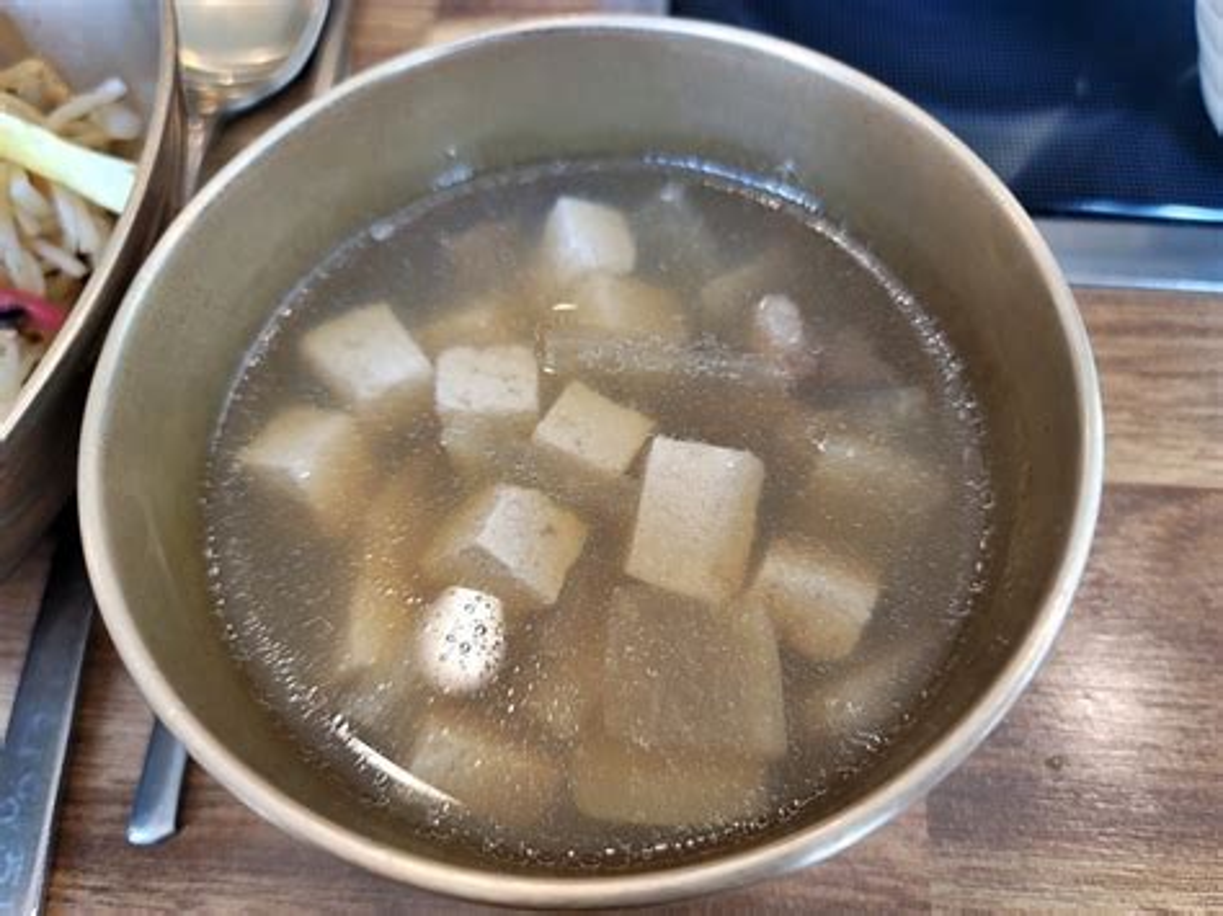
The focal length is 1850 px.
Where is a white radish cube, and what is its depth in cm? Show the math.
Pixel: (664, 785)
Opposite edges: (571, 777), (767, 796)
Span in the image = sqrt((767 - 571)^2 + (796 - 777)^2) = 197 px
Physical span ≈ 3.0 cm
Depth = focal length * physical span / span in the image = 1850 * 3.0 / 197 = 28.2 cm
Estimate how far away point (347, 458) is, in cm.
31.6
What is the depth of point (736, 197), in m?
0.34
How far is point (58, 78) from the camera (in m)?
0.37
